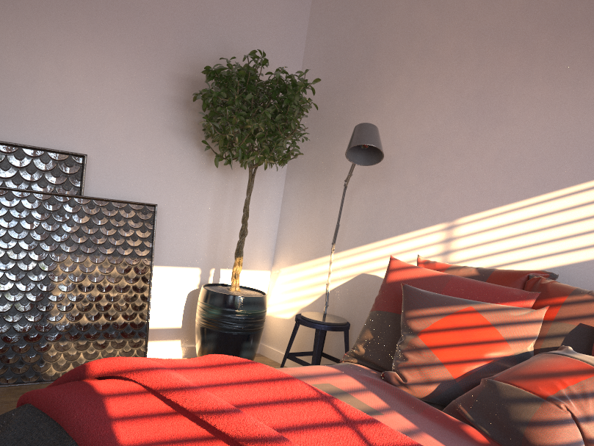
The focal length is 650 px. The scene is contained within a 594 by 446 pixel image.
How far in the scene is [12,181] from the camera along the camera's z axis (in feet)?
11.3

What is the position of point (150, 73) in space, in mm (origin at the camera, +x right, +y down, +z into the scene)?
(-876, -887, 3953)

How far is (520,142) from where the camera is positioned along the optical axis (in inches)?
129

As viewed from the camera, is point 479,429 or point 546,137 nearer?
point 479,429

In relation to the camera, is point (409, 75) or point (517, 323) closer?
point (517, 323)

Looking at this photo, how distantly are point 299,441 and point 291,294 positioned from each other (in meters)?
2.89

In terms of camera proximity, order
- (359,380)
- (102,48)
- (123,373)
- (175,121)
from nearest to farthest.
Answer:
(123,373) < (359,380) < (102,48) < (175,121)

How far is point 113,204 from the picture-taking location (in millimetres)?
3736

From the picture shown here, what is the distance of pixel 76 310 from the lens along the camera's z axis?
3.60 meters

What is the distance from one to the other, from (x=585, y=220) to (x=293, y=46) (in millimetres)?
2432

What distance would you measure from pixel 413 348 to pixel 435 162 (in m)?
1.43

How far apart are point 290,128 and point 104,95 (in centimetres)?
108

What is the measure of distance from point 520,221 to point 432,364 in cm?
112

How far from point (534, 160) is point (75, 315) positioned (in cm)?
256

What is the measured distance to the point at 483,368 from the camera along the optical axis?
2.44 metres

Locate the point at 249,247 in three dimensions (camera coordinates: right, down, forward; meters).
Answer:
(-0.34, 0.17, 4.59)

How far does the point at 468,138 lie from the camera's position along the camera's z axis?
3532 millimetres

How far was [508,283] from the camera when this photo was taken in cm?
298

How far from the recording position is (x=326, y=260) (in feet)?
14.1

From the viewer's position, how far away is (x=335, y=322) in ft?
12.4

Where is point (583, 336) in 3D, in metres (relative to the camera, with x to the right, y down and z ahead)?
(1.13, 0.45, 2.52)

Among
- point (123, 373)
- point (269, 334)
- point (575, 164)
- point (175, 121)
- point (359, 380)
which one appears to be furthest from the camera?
point (269, 334)

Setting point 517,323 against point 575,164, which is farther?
point 575,164
